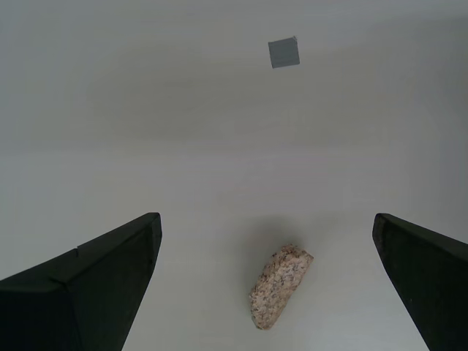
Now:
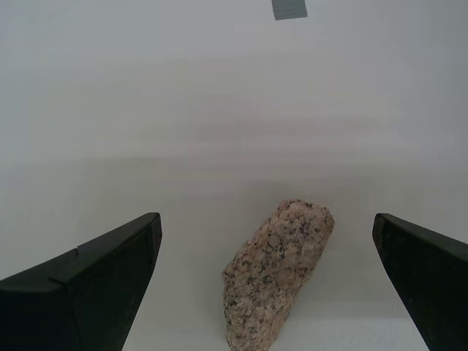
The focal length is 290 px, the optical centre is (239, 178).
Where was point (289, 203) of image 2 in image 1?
[285, 254]
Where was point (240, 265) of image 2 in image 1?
[259, 292]
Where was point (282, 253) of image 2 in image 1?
[282, 282]
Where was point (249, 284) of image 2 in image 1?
[264, 300]
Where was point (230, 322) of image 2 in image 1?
[255, 317]
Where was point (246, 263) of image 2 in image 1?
[262, 291]
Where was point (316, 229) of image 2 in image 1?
[302, 267]
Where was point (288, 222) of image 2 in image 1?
[285, 267]
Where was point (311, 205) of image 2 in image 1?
[298, 256]
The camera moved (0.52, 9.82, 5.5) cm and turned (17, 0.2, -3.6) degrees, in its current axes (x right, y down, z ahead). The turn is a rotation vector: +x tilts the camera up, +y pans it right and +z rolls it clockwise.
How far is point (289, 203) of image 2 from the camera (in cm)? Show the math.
Match in image 1: (285, 254)
Lens distortion: small
With the camera's turn undone = (285, 254) rotated by (-17, -0.2, 3.6) degrees = (282, 360)
Disparity in y = 360 - 203 = 157 px
Pixels from centre = 360 - 178 = 182 px
Depth = (focal length * move down - pixels from centre * move ahead) / disparity = (290 * 9.82 - 182 * 5.5) / 157 = (2847.8 - 1001) / 157 = 1846.8 / 157 = 11.8 cm
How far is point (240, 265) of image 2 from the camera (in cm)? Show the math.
Match in image 1: (259, 292)
Lens distortion: small
With the camera's turn undone = (259, 292) rotated by (-17, -0.2, 3.6) degrees = (250, 410)
Disparity in y = 410 - 265 = 145 px
Pixels from centre = 410 - 178 = 232 px
Depth = (focal length * move down - pixels from centre * move ahead) / disparity = (290 * 9.82 - 232 * 5.5) / 145 = (2847.8 - 1276) / 145 = 1571.8 / 145 = 10.8 cm
